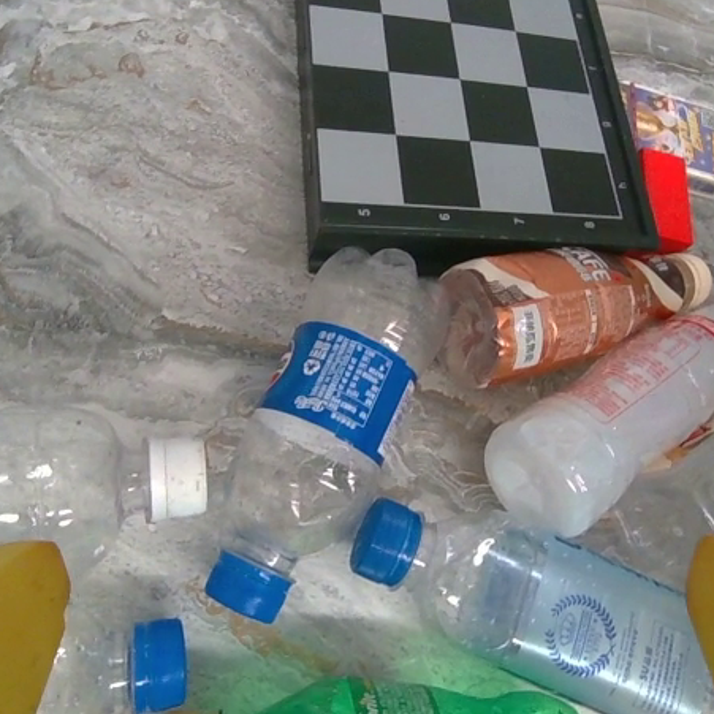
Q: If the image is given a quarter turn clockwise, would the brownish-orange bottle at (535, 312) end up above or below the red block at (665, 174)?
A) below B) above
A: B
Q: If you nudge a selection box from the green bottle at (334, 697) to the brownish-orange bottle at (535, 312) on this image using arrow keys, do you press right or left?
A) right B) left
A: A
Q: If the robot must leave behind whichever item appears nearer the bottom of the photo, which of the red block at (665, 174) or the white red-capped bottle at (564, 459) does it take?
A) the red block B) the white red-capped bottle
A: A
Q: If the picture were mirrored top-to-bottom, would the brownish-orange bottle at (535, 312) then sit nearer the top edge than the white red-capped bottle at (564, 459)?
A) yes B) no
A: B
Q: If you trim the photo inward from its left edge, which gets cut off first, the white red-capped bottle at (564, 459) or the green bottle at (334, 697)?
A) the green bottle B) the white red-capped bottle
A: A
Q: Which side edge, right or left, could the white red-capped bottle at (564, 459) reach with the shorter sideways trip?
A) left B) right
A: B
